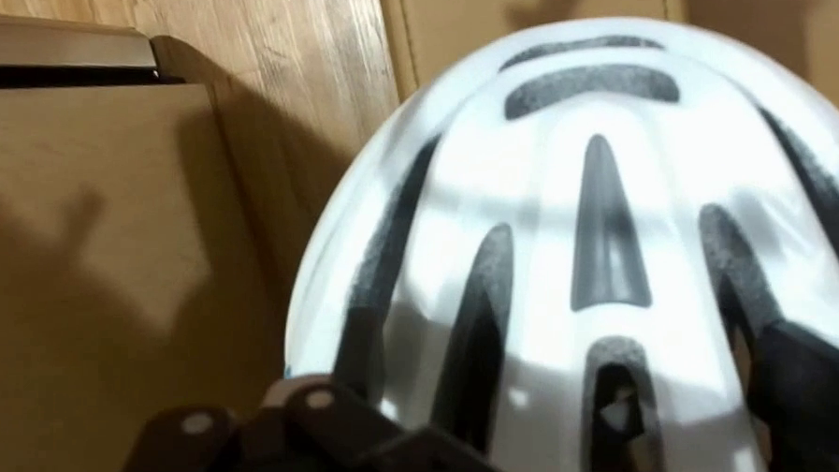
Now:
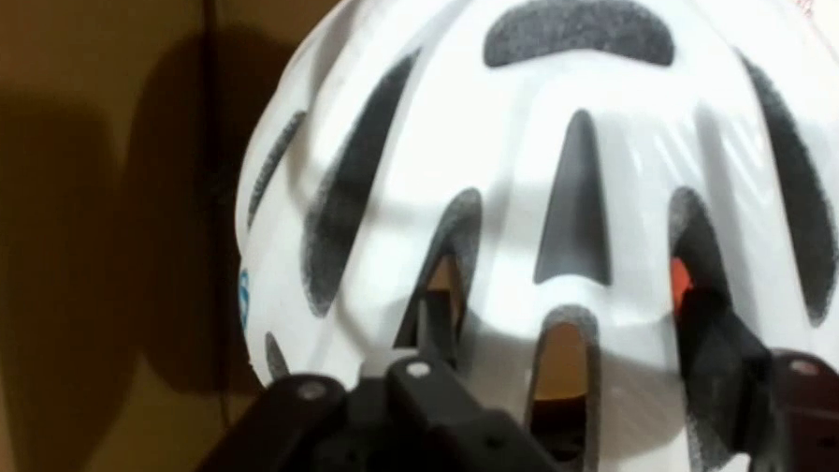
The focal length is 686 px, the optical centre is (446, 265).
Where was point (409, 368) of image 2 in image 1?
on the gripper
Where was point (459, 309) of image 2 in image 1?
moved
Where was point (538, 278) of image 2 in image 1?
moved
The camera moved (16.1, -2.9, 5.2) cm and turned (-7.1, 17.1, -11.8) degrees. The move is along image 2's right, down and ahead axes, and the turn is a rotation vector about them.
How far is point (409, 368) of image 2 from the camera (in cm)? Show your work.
Match in image 1: it moves with the camera, so can't triangulate
Depth by eye ≈ 12.3 cm
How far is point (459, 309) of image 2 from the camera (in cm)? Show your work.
Match in image 1: it moved, so can't triangulate
Depth by eye ≈ 15.5 cm
